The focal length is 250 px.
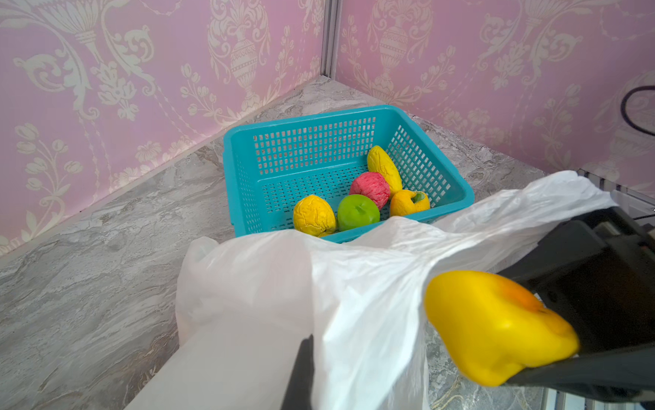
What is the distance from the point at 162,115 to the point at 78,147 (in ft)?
0.485

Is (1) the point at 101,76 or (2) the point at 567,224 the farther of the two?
(1) the point at 101,76

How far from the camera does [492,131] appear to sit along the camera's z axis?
26.86 inches

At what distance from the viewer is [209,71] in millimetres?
532

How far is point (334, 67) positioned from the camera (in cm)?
84.2

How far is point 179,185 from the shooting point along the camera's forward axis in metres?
0.489

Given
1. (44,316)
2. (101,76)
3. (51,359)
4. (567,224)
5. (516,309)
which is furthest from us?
(101,76)

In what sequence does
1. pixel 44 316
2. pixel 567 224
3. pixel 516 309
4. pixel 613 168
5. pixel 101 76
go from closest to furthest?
1. pixel 516 309
2. pixel 567 224
3. pixel 44 316
4. pixel 101 76
5. pixel 613 168

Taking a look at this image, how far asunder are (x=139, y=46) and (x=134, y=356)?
0.450 metres

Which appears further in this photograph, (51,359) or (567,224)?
(51,359)

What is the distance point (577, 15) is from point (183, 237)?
0.814 m

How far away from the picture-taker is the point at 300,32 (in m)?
0.691

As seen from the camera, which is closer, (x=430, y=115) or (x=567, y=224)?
(x=567, y=224)

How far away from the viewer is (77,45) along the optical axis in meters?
0.350

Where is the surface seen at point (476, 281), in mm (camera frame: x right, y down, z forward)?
(72, 35, 124)

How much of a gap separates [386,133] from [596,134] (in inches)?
17.92

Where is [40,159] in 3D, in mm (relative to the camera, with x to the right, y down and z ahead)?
(-452, -67, 372)

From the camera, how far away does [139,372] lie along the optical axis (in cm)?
30.0

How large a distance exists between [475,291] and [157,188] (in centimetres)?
54.5

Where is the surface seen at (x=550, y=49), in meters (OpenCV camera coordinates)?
(0.455, -0.298, 0.539)

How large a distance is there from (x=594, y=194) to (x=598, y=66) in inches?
21.98

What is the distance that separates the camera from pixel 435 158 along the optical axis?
0.438 m

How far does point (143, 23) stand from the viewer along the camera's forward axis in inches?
15.80
